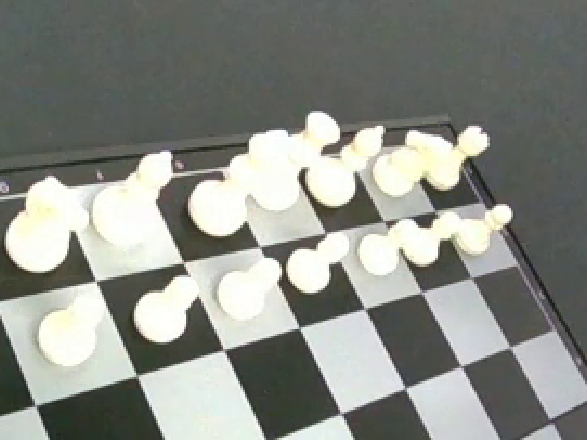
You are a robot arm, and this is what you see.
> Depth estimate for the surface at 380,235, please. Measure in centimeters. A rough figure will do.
32 cm.
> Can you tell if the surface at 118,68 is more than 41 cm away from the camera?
No.
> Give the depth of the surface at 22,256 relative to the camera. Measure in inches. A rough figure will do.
9 in.
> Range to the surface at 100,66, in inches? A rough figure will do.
13 in.
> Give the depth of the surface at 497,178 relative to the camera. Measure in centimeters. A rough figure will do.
42 cm.
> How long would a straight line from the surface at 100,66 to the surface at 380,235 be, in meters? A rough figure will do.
0.12 m.
